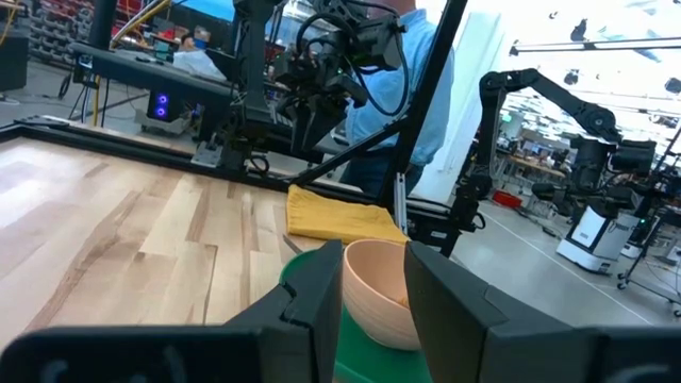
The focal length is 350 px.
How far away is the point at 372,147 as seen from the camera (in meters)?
0.884

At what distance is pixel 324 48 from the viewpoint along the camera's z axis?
0.497 m

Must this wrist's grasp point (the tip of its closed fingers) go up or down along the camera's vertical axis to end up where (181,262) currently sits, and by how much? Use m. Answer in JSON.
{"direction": "down", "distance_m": 0.056}

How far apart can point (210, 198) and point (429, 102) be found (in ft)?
1.618

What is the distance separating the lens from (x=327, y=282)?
0.247ft

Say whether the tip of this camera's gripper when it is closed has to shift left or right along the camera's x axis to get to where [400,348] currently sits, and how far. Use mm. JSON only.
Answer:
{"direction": "right", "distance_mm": 45}

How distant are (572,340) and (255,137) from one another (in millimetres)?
702

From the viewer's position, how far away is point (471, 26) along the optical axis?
136.94 inches

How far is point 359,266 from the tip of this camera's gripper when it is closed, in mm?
305

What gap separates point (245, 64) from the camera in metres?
0.647

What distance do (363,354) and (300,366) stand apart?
30.9 cm

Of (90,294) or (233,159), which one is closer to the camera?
(90,294)

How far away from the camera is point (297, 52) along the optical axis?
49.1cm

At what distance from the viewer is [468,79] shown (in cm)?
366.4

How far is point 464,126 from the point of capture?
384.8 centimetres

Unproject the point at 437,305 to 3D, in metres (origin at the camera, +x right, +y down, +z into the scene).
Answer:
(0.021, 0.025, 0.078)

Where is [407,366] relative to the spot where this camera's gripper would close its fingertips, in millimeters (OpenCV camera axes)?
(51, 147, 222)

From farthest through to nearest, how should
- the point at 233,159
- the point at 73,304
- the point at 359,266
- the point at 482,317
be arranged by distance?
the point at 233,159, the point at 359,266, the point at 73,304, the point at 482,317

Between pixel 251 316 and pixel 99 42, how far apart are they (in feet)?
4.545

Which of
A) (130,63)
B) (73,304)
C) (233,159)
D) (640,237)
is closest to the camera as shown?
(73,304)

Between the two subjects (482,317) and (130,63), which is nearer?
(482,317)

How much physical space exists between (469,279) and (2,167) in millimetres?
592

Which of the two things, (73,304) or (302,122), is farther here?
(302,122)

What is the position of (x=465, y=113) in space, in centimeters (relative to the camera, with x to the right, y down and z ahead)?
(134.9, -90.9, 380.3)

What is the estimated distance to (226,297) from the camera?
360mm

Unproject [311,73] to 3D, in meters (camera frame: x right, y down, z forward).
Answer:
(-0.047, -0.177, 0.502)

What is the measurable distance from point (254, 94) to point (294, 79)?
6.73 inches
